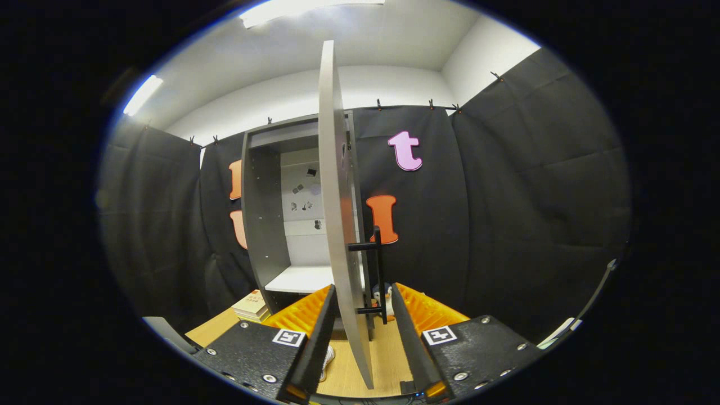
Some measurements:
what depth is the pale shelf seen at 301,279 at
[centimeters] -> 58.1 cm
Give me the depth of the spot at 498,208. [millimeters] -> 776 mm
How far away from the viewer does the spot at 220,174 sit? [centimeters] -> 87.9 cm
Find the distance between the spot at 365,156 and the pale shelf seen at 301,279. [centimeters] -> 73.3 cm
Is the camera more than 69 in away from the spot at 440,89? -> No
